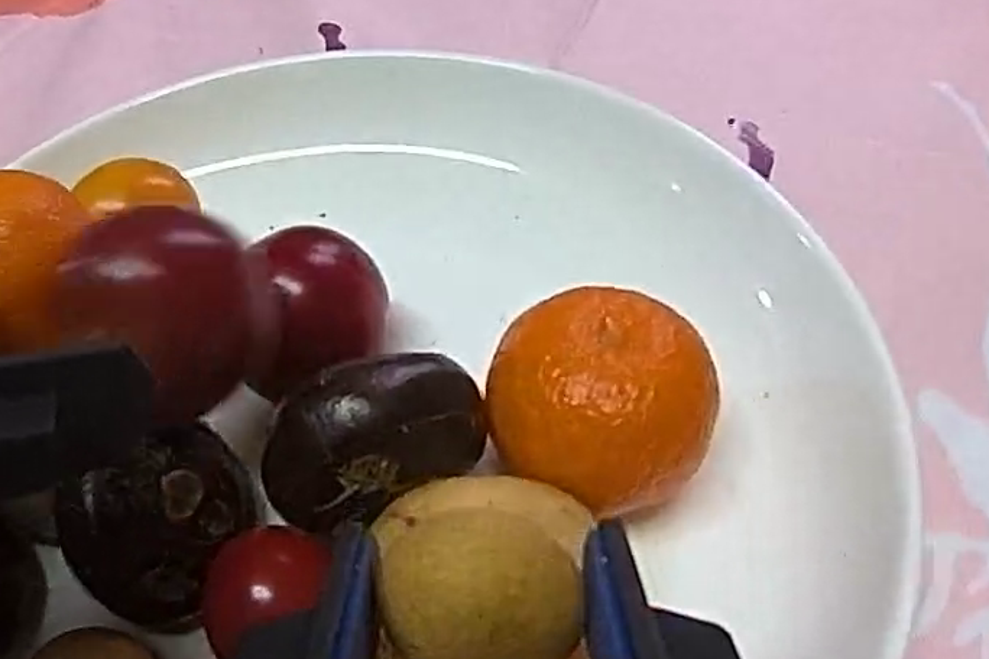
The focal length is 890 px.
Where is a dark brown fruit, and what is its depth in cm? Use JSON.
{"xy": [373, 429], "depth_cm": 15.2}
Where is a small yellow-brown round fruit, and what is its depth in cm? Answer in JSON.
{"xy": [479, 599], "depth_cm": 11.1}
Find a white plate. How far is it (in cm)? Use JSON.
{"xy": [495, 188], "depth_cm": 24.2}
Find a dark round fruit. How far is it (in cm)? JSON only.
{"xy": [140, 528], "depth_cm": 15.2}
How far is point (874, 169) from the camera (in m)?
0.264
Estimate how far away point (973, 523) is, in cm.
18.2
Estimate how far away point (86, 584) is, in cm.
15.3
